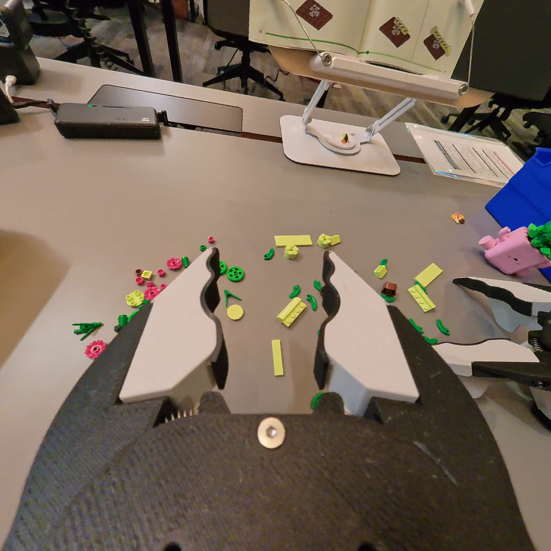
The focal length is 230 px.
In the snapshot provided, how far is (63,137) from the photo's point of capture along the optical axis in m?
0.330

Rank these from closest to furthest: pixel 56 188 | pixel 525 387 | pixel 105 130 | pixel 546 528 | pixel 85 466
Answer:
pixel 85 466, pixel 546 528, pixel 525 387, pixel 56 188, pixel 105 130

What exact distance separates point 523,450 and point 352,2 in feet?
1.578

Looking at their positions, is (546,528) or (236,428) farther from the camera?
(546,528)

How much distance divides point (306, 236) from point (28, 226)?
0.309 meters

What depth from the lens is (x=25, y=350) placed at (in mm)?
186

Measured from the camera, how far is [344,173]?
1.337 feet

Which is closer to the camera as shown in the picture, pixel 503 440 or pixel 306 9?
pixel 503 440

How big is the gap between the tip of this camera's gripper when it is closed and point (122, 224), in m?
0.216

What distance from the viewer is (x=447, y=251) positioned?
342mm

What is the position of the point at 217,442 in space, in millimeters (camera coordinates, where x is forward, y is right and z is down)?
(49, -12, 35)

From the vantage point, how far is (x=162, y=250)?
0.259 meters

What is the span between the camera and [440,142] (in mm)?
545

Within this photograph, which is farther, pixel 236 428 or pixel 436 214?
pixel 436 214

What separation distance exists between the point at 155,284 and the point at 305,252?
0.578ft

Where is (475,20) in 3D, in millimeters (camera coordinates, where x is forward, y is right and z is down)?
(280, 242, -308)

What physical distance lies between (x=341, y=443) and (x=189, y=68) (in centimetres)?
293.3

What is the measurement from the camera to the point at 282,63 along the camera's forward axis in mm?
287

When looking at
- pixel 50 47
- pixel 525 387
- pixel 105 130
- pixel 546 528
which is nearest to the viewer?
pixel 546 528

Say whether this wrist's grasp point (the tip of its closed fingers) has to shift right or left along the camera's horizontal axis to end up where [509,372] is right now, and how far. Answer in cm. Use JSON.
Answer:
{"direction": "right", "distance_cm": 17.4}

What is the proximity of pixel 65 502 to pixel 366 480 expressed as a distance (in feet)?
0.187

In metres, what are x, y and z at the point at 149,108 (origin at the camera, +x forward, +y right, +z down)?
(0.370, -0.202, -0.268)

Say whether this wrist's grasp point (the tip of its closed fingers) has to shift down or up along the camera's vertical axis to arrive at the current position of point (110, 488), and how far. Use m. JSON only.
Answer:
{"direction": "down", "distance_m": 0.053}

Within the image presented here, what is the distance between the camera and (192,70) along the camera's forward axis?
6.891 ft

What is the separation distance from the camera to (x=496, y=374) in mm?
182

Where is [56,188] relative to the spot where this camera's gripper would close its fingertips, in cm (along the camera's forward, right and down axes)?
(12.6, -26.5, -9.0)

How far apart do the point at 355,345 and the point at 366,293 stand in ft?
0.101
